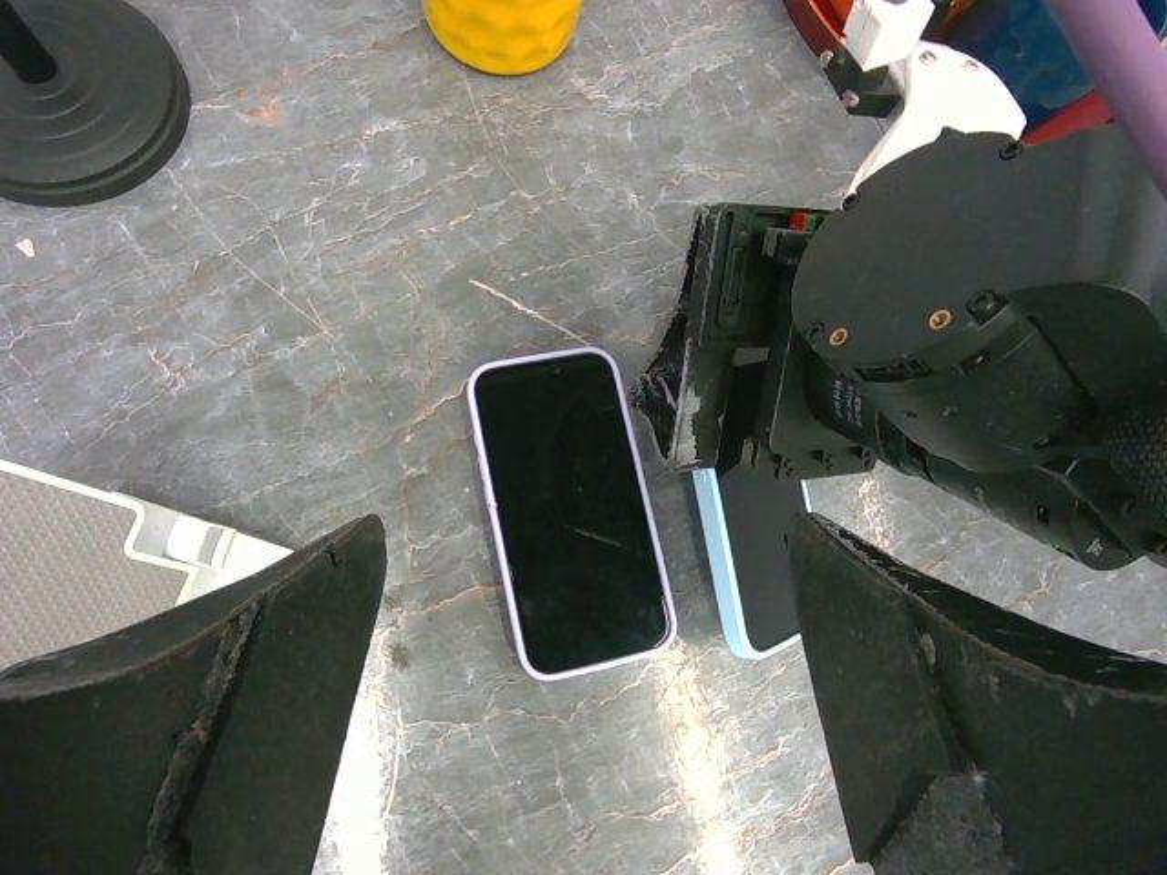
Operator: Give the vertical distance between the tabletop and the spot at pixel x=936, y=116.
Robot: ~17.6 centimetres
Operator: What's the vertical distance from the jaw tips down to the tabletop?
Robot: ~19.6 centimetres
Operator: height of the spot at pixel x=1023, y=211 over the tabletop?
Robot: ~24.7 centimetres
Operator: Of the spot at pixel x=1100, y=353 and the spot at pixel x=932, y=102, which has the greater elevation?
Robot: the spot at pixel x=1100, y=353
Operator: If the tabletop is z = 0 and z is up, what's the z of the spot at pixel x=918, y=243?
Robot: ~22.9 centimetres
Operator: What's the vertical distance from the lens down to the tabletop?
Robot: ~34.3 centimetres
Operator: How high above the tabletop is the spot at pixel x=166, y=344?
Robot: ~0.0 centimetres
